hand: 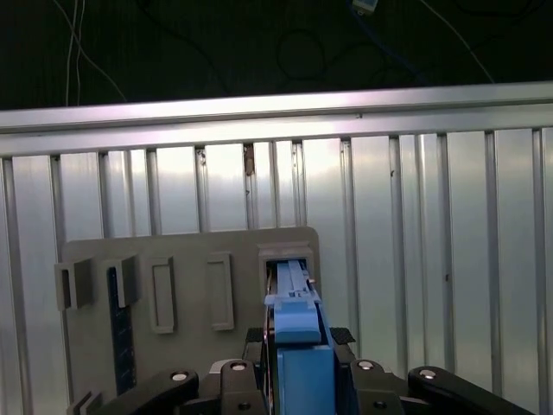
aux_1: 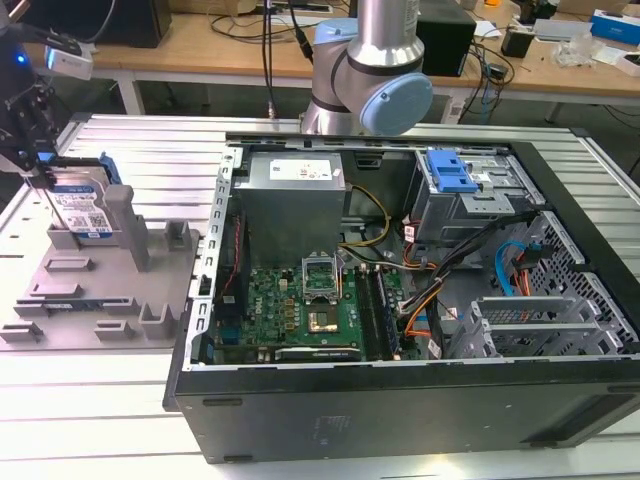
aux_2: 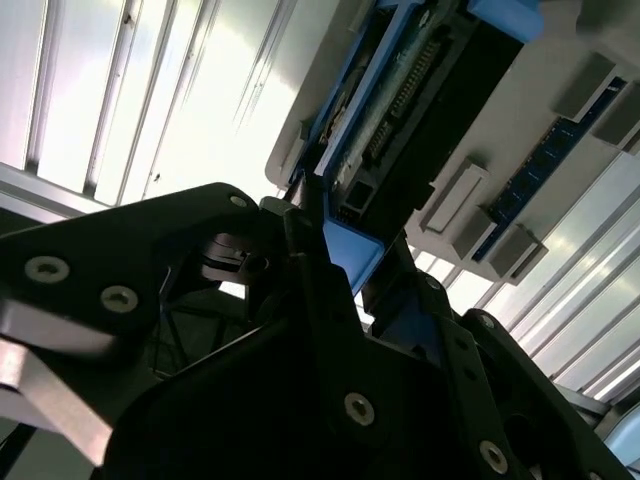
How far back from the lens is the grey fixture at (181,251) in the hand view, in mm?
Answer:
273 millimetres.
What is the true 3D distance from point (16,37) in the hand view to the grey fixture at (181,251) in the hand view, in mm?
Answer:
1272 millimetres.
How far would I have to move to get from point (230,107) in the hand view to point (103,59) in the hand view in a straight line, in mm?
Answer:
1055 millimetres.
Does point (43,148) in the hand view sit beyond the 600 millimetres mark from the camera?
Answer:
No.
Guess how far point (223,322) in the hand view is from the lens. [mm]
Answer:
268 millimetres.
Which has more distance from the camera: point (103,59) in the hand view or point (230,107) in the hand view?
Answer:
Point (103,59) in the hand view.
